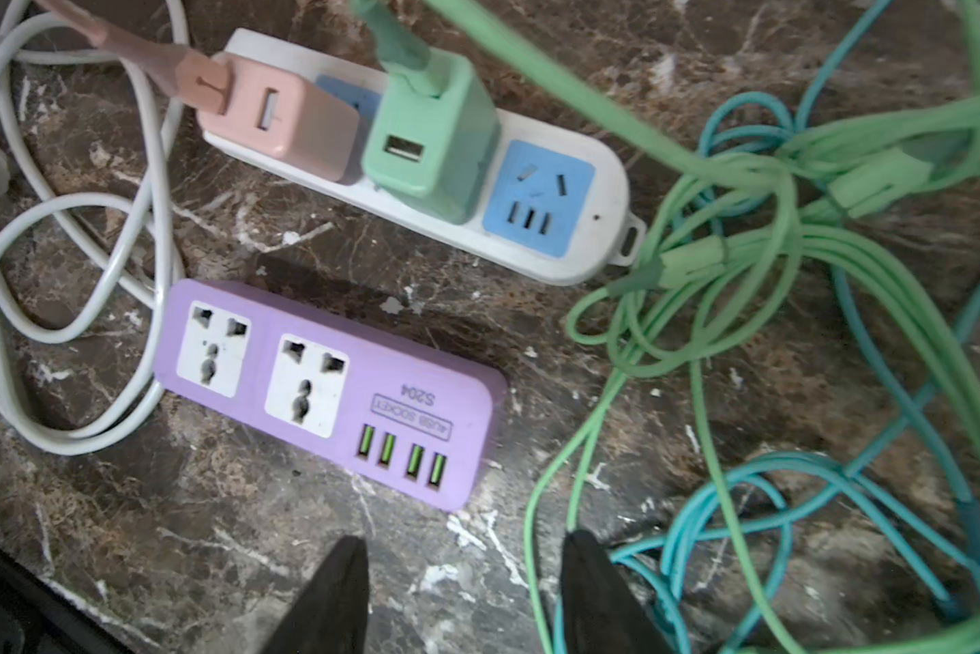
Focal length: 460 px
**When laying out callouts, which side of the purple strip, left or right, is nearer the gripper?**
Right

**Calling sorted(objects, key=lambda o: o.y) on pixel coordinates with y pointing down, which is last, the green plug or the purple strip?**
The purple strip

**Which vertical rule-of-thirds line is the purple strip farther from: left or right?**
Right

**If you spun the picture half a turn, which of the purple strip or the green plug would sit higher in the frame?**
The purple strip

